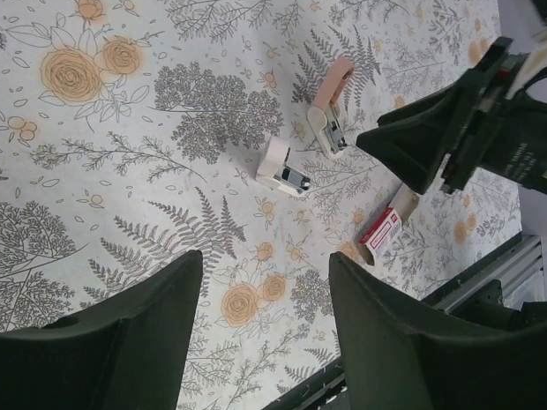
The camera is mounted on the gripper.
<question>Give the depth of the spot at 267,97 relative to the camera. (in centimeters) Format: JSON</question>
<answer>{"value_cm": 35.0}</answer>
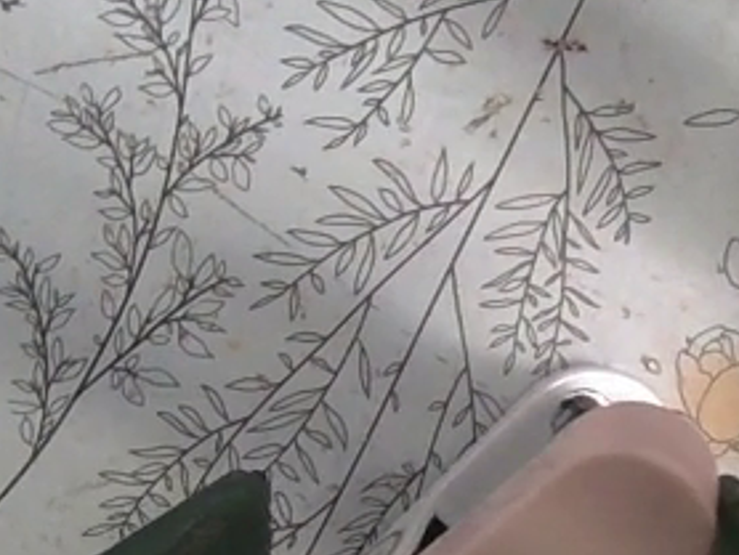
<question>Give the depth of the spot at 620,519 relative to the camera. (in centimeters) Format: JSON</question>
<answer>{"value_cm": 11.7}</answer>
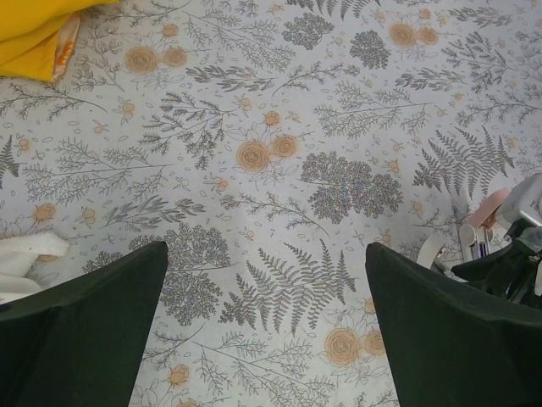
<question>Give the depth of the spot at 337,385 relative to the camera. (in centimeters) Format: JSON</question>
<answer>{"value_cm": 34.9}</answer>
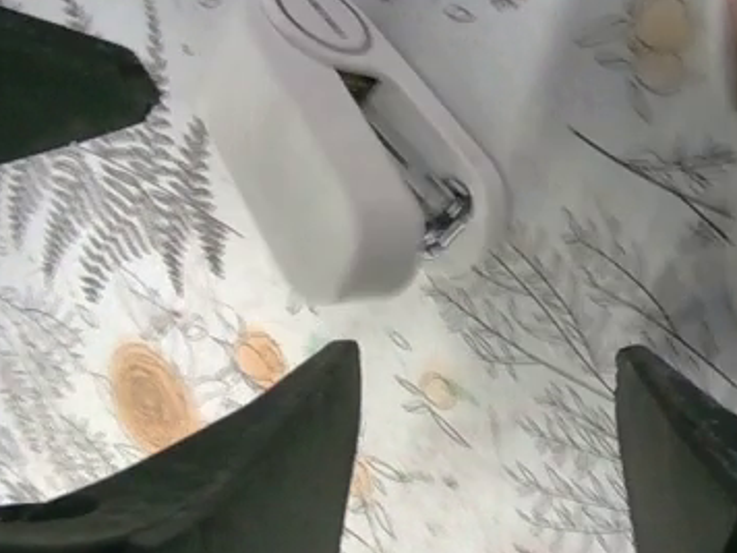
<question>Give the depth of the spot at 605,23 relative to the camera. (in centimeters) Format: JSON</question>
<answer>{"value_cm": 13.6}</answer>
